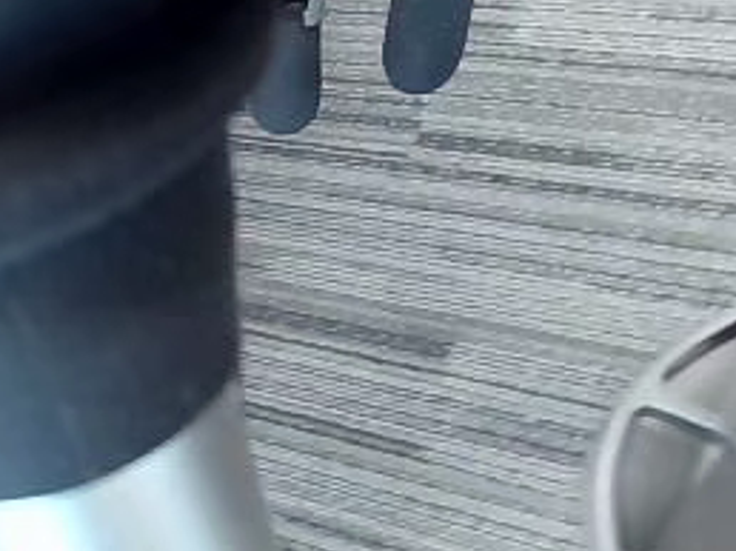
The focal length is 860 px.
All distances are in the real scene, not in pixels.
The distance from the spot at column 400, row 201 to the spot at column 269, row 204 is 87 millimeters.
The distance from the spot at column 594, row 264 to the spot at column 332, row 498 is 214 millimeters.
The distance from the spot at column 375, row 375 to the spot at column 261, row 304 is 91 millimeters.
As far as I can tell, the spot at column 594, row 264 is 573 millimeters from the camera.
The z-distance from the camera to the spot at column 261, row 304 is 602 millimeters.
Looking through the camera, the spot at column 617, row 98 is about 584 millimeters away.
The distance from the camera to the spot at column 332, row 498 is 578 millimeters.
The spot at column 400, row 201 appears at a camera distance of 595 millimeters.
